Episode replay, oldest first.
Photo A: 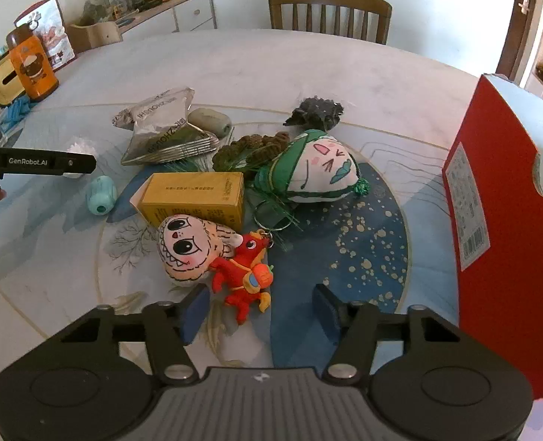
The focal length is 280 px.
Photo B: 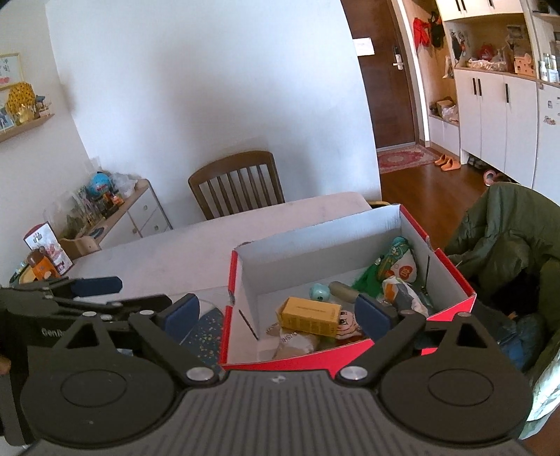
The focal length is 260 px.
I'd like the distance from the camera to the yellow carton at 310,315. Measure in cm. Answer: Approximately 30 centimeters.
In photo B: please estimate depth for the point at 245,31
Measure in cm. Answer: Approximately 97 centimeters.
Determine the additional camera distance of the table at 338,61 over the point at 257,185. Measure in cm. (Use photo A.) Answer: Approximately 17 centimeters.
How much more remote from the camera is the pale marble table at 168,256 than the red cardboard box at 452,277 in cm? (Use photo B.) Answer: Approximately 42 centimeters.
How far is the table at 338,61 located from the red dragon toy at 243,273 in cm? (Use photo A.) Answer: Approximately 36 centimeters.
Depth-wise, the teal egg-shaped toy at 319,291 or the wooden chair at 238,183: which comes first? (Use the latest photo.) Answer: The teal egg-shaped toy.
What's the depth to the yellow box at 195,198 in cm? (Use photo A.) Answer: Approximately 18 centimeters.
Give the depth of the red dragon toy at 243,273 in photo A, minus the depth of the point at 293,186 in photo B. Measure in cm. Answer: -127 centimeters.
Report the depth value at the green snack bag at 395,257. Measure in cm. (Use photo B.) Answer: Approximately 36 centimeters.
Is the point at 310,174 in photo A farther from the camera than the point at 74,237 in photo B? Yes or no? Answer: No.
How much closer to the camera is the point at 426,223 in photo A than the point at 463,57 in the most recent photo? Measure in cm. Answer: 127 centimeters.
